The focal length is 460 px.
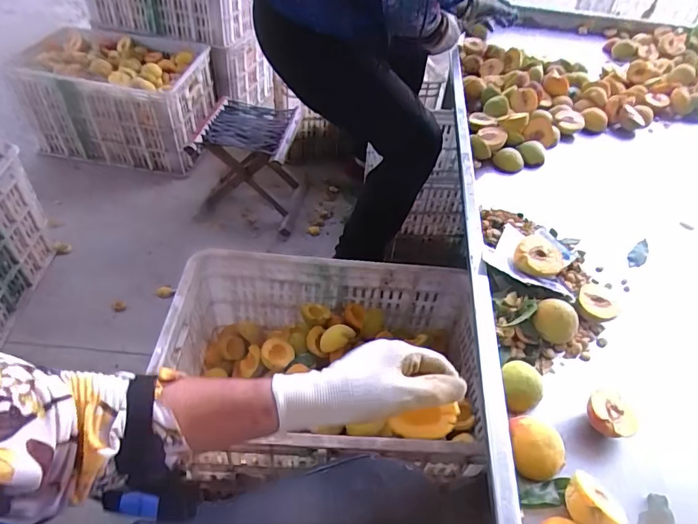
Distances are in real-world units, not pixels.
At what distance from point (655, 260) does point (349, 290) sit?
0.501 meters

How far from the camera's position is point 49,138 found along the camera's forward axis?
138.4 cm

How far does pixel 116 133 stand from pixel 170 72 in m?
0.232

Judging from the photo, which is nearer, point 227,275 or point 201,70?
point 227,275

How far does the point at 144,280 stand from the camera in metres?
1.130

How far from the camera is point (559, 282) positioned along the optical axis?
2.139ft

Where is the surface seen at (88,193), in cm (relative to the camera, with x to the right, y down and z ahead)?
(-76.8, -19.5, 139.2)

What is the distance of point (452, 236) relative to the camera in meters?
1.207

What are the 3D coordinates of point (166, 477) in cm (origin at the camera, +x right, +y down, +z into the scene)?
(-14.9, 17.6, 36.9)

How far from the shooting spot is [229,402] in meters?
0.354

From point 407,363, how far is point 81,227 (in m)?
1.205

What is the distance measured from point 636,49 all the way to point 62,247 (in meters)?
1.659

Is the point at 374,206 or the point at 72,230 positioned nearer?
the point at 374,206

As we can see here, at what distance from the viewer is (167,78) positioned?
134.5 cm

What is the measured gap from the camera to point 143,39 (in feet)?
4.785

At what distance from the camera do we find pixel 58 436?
0.313 m

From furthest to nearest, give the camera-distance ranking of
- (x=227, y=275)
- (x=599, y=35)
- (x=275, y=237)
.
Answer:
(x=599, y=35)
(x=275, y=237)
(x=227, y=275)

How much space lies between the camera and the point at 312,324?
0.853m

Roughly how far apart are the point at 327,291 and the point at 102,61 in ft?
3.488

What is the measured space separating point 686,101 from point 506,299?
2.990 feet

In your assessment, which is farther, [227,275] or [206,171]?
[206,171]

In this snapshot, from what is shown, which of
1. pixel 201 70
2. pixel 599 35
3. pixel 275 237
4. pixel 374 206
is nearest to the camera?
pixel 374 206

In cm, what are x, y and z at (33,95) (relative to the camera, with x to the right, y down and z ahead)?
(-87.0, -45.2, 132.4)
